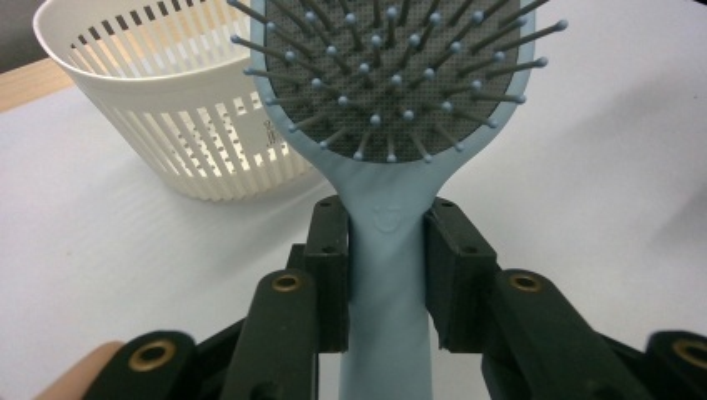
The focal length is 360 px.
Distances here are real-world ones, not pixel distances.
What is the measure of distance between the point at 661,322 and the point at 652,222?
0.067m

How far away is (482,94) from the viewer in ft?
0.258

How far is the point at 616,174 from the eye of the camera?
25.0 cm

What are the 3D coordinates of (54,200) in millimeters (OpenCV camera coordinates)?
(-198, 0, 238)

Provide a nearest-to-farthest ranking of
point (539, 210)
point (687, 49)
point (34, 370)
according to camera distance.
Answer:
1. point (34, 370)
2. point (539, 210)
3. point (687, 49)

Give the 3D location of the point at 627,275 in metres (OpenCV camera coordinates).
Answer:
(0.159, 0.044, 0.209)

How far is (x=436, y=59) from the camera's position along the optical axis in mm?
77

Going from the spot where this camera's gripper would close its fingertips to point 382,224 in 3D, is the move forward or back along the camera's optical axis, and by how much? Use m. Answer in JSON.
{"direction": "back", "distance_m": 0.025}

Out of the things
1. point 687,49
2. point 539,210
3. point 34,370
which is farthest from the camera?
point 687,49

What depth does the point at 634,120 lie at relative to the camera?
0.279 metres

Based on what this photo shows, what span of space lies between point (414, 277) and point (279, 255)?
0.140 meters

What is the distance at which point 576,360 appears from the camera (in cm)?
5.1

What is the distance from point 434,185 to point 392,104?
0.022 metres

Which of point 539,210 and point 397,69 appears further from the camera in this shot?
point 539,210

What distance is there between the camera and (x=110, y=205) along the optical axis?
235 mm

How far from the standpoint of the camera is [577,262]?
8.41 inches

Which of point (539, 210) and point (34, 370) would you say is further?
point (539, 210)

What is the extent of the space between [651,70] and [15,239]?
0.493m

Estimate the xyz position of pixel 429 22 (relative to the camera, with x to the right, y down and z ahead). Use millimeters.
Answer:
(16, -37, 75)

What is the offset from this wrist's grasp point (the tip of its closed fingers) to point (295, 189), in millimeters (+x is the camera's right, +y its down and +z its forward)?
(-48, -15, 129)

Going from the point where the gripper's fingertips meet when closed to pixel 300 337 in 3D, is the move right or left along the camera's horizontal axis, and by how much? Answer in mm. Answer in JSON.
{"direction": "left", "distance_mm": 18}

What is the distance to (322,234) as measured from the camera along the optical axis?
0.084m

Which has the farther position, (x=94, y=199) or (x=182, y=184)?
(x=94, y=199)

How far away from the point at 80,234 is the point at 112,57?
0.109 meters

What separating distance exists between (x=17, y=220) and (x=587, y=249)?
0.357 meters

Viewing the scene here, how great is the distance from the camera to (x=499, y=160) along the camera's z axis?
0.258 metres

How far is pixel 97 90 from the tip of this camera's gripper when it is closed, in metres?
0.137
